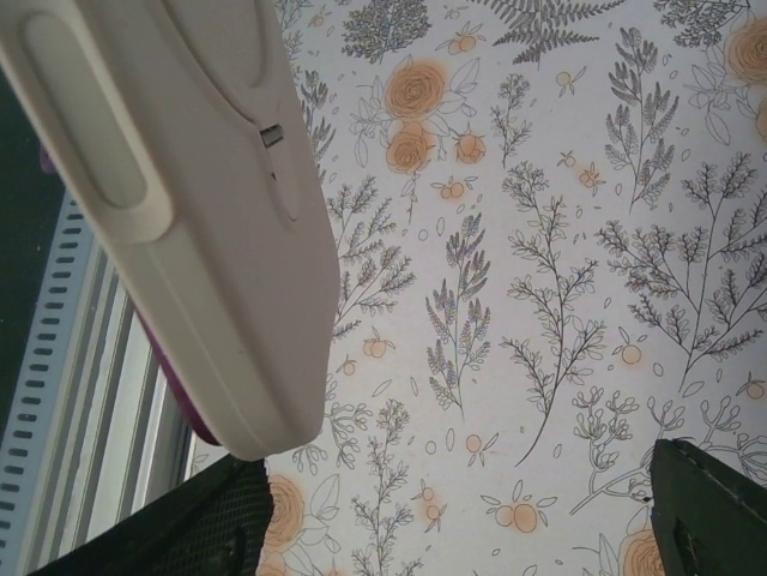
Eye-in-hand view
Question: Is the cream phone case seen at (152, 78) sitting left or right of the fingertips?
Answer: left

